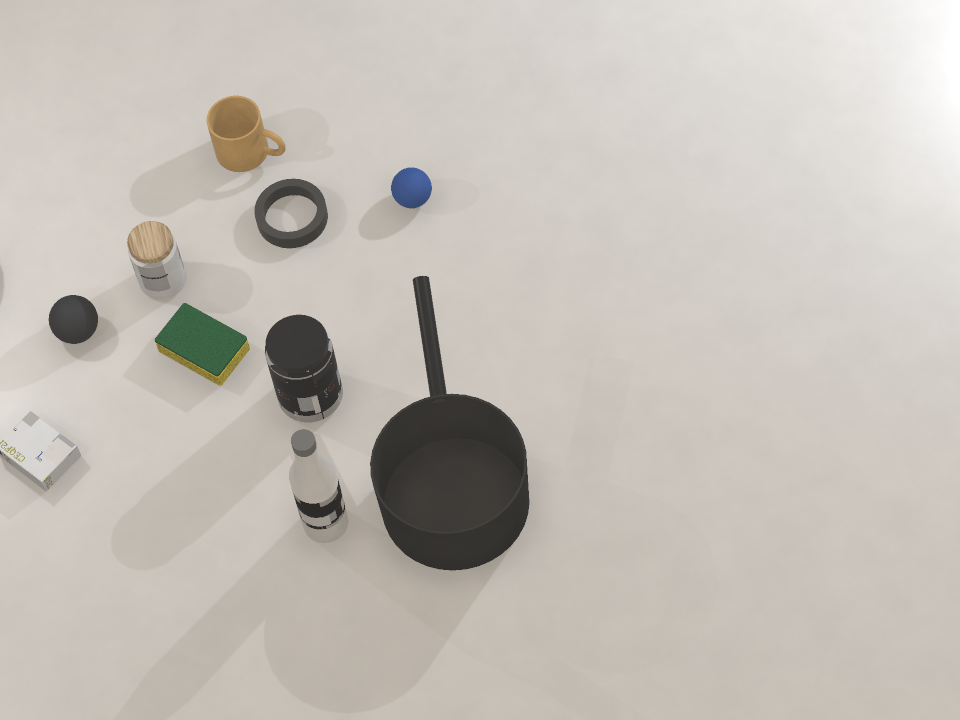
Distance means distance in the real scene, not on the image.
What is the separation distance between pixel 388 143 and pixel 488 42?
0.221 m

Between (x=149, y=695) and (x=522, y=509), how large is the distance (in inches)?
20.84

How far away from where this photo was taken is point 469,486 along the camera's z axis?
3.431 meters

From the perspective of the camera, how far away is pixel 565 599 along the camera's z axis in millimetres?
3346

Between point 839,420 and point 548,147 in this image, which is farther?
point 548,147

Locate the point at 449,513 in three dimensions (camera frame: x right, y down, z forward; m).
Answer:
(-0.040, 0.200, 3.414)

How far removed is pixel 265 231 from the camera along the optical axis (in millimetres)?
3626

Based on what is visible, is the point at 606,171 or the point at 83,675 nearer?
the point at 83,675

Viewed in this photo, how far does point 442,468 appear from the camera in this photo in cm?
344.7

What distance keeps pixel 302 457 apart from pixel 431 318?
29.3 cm

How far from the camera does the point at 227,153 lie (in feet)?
12.038

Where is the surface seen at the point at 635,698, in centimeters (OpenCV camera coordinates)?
(19.4, 42.3, 327.3)

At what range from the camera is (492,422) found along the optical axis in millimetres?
3399

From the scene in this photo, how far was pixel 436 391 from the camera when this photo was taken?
3.377m

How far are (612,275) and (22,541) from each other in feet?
2.853

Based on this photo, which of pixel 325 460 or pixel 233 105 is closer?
pixel 325 460

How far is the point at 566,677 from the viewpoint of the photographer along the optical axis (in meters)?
3.294
